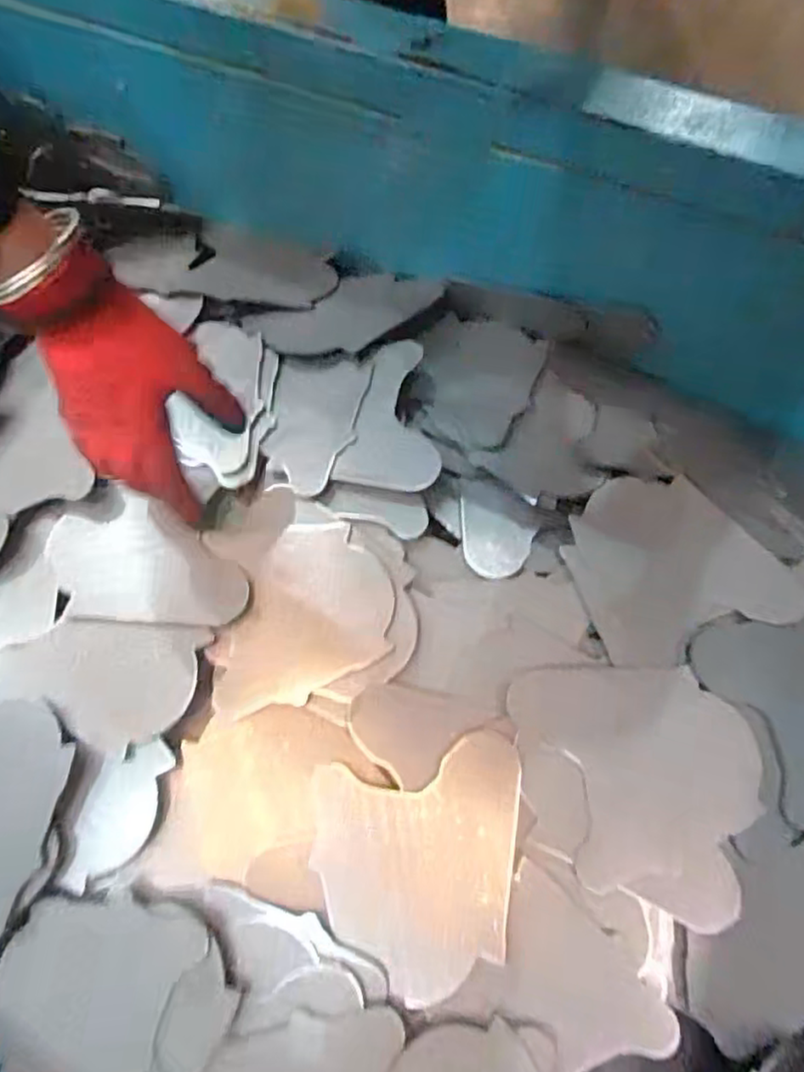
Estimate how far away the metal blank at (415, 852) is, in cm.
39.7
